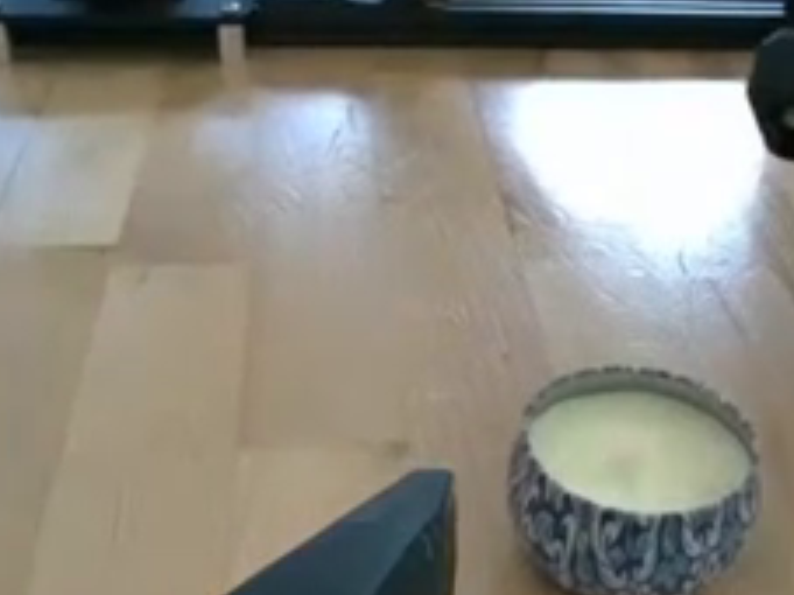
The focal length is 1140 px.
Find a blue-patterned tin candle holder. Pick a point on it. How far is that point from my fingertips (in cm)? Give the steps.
Where the fingertips would meet: at (654, 522), depth ≈ 11.0 cm
Blue-patterned tin candle holder: at (634, 474), depth ≈ 27.6 cm
Forward = object depth - fingertip depth = 27.6 - 11.0 = 16.6 cm
Right of the fingertips ≈ 1.1 cm
Down from the fingertips ≈ 1.7 cm
Total distance = sqrt(forward^2 + right^2 + down^2) = sqrt(16.6^2 + 1.1^2 + 1.7^2) = 16.7 cm
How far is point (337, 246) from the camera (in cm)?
40.9
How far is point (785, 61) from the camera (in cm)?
35.3
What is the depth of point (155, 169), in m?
0.447
